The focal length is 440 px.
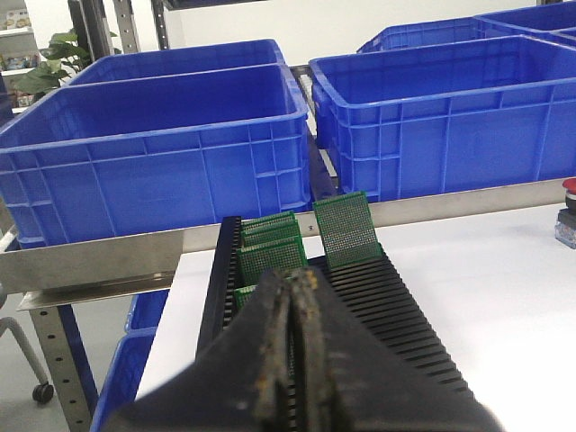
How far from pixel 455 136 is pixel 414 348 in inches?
13.84

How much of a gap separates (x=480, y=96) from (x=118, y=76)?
2.852 feet

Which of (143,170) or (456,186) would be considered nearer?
(143,170)

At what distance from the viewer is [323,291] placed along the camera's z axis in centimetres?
10.7

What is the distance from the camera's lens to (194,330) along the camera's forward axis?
1.485 feet

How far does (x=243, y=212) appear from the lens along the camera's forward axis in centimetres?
62.7

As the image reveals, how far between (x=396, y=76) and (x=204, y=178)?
465mm

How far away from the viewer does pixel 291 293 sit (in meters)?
0.113

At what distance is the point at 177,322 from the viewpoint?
47.0 cm

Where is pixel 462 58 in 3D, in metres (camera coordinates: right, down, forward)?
(0.333, -0.265, 0.855)

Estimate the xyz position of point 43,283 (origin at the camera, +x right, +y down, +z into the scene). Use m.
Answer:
(-0.348, 0.125, 0.632)

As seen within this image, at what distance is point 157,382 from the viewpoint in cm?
38.9

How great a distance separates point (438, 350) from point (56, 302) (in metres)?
0.555

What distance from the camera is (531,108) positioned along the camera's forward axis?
1.950ft

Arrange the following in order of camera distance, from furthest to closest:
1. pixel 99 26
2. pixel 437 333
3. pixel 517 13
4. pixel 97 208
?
pixel 99 26, pixel 517 13, pixel 97 208, pixel 437 333

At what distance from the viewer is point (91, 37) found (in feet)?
3.973

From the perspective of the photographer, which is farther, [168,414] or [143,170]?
[143,170]

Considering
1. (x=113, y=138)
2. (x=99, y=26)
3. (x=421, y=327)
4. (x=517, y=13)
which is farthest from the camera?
(x=99, y=26)

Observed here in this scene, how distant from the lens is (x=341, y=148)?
626 millimetres

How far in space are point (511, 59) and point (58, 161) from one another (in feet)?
2.667

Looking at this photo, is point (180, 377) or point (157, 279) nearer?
point (180, 377)

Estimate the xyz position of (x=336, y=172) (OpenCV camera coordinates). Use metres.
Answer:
(0.081, -0.041, 0.757)

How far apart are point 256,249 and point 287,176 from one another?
0.695 feet
